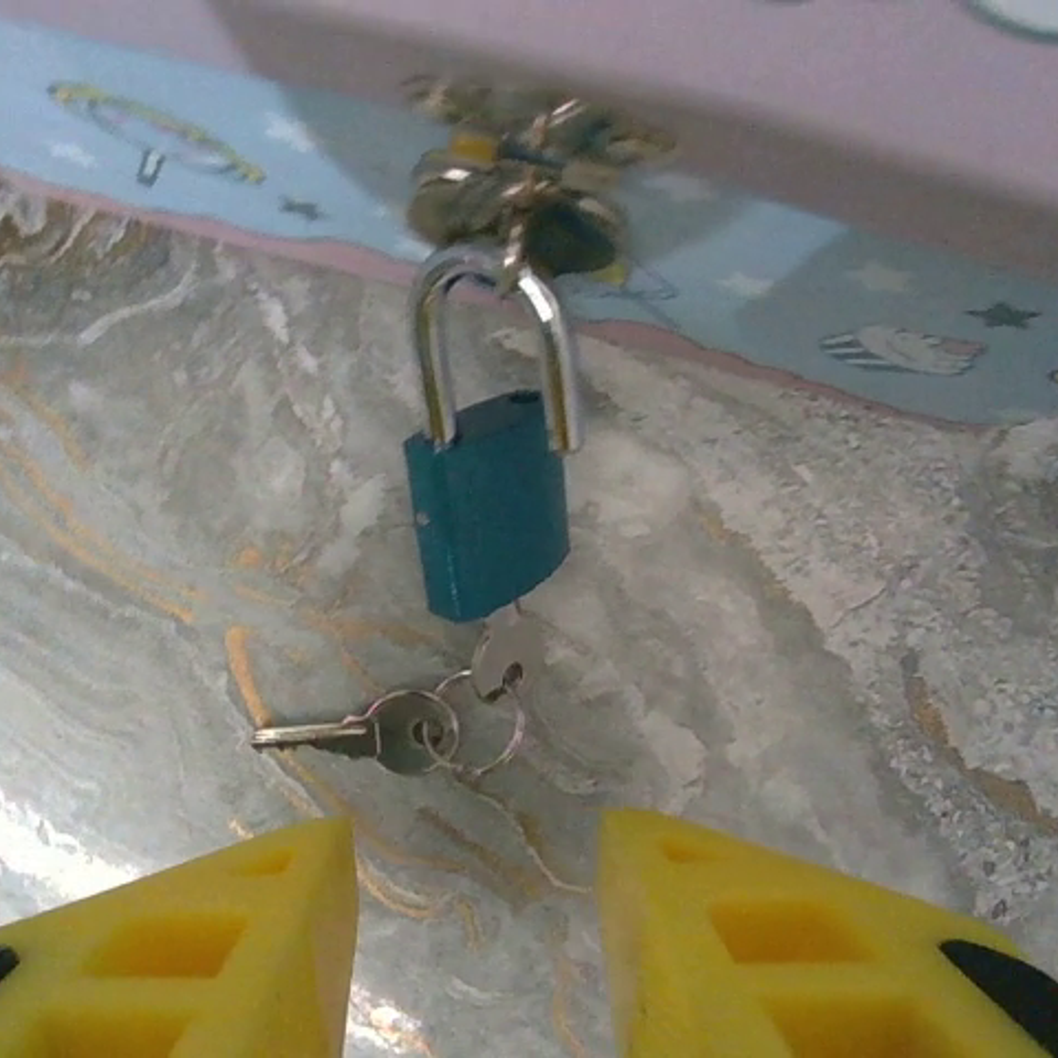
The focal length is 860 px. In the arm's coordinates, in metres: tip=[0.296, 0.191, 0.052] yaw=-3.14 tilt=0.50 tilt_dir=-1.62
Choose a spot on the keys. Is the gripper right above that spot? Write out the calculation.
Keys: pixel (389, 728)
Going straight down, the gripper lands at: (469, 775)
Error right in the picture ≈ -0.012 m
Error up in the picture ≈ 0.007 m
Picture right, in the arm's axes = (cos(yaw), sin(yaw)) = (cos(-3.14), sin(-3.14)) = (-1.000, -0.002)
Picture up, in the arm's axes = (-sin(yaw), cos(yaw)) = (0.002, -1.000)
Move = error right × picture right + error up × picture up = -0.012 × (-1.000, -0.002) + 0.007 × (0.002, -1.000) = (0.012, -0.007) m
Target = tip + move = (0.296, 0.191) + (0.012, -0.007) = (0.308, 0.184) m
Distance to move = √(0.012² + (-0.007)²) = 0.014 m
Lined up (within 0.02 m)? 0.014 < 0.02, so yes
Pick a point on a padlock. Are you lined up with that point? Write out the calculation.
Padlock: pixel (490, 521)
Going straight down, the gripper lands at: (469, 775)
Error right in the picture ≈ 0.003 m
Error up in the picture ≈ 0.038 m
Picture right, in the arm's axes = (cos(yaw), sin(yaw)) = (cos(-3.14), sin(-3.14)) = (-1.000, -0.002)
Picture up, in the arm's axes = (-sin(yaw), cos(yaw)) = (0.002, -1.000)
Move = error right × picture right + error up × picture up = 0.003 × (-1.000, -0.002) + 0.038 × (0.002, -1.000) = (-0.003, -0.038) m
Target = tip + move = (0.296, 0.191) + (-0.003, -0.038) = (0.293, 0.153) m
Distance to move = √((-0.003)² + (-0.038)²) = 0.038 m
Lined up (within 0.02 m)? 0.038 ≥ 0.02, so no
